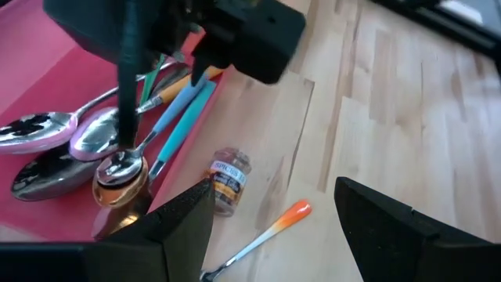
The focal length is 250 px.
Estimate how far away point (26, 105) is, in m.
0.241
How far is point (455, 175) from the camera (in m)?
0.349
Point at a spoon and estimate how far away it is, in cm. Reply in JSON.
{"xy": [41, 131], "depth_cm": 21.2}
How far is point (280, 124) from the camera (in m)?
0.310
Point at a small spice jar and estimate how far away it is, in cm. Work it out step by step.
Pixel: (230, 168)
Opposite edges: (207, 174), (243, 187)
Apparent size = sqrt((243 - 207)^2 + (187 - 174)^2) = 38 px
Actual size ≈ 3.4 cm
Distance = focal length * actual size / apparent size = 250 * 3.4 / 38 = 22.4 cm
